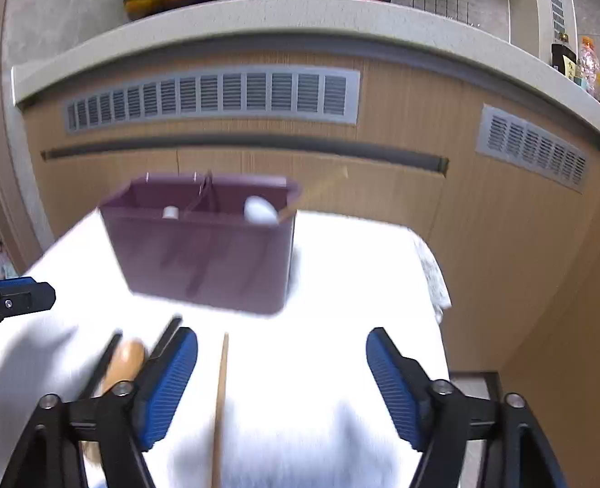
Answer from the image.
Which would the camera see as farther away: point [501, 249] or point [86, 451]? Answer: I'd go with point [501, 249].
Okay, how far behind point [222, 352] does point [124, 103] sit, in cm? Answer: It's 16.2 cm farther away.
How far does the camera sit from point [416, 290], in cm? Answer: 30.7 cm.
